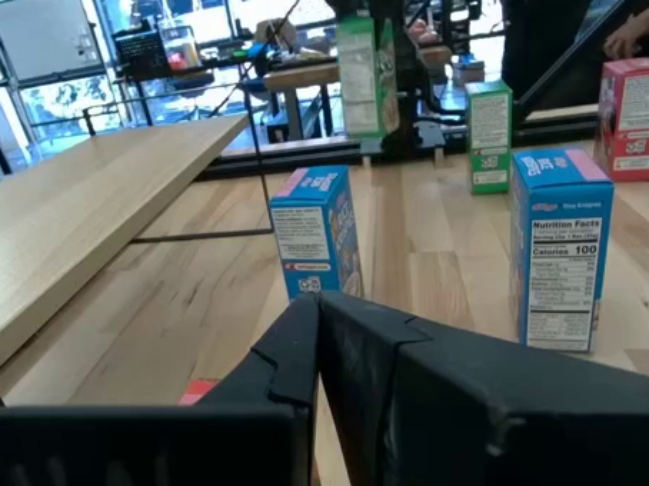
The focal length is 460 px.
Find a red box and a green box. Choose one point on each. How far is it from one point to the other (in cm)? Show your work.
Red box: pixel (636, 79), depth: about 46.8 cm
Green box: pixel (488, 93), depth: about 50.2 cm
Gap in the image plane: about 13.7 cm
Depth gap = 50.2 - 46.8 = 3.4 cm
Straight-line distance = sqrt(gap in the image plane^2 + depth gap^2) = sqrt(13.7^2 + 3.4^2) = 14.1 cm
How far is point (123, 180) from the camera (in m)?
0.35
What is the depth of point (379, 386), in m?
0.06
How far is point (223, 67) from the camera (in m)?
3.26
